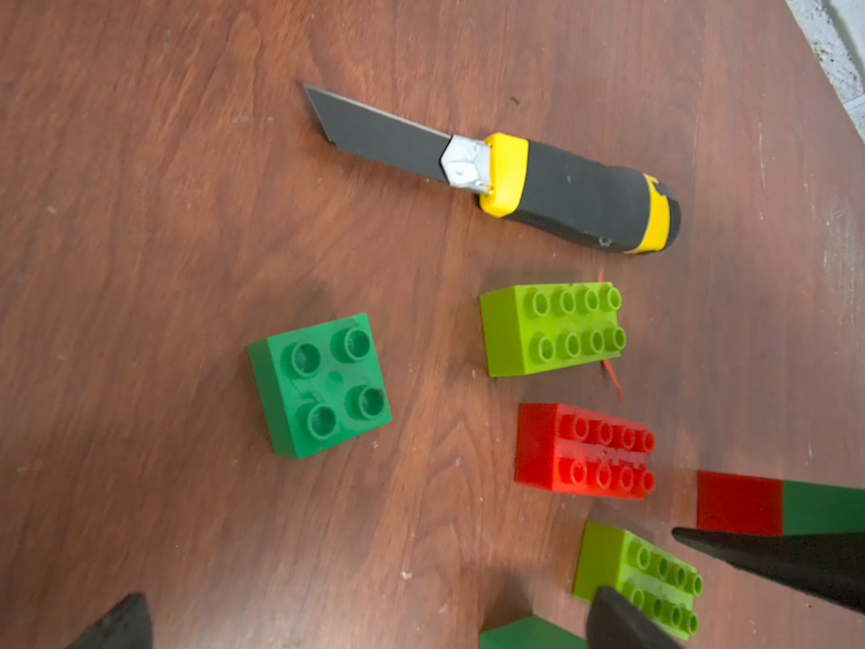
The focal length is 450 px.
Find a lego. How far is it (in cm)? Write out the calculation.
Location: (319, 378)
Edge pixels: (262, 403), (381, 372)
Apparent span = sqrt((381 - 262)^2 + (403 - 372)^2) = 123 px
Actual span: about 3.4 cm
Depth = focal length * actual span / apparent span = 450 * 3.4 / 123 = 12.4 cm
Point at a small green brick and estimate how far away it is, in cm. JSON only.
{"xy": [549, 323], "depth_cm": 17.3}
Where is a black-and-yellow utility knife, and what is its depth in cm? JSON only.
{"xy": [606, 208], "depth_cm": 20.3}
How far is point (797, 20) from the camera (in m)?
0.420
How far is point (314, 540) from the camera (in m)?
0.138
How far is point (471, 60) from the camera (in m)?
0.188
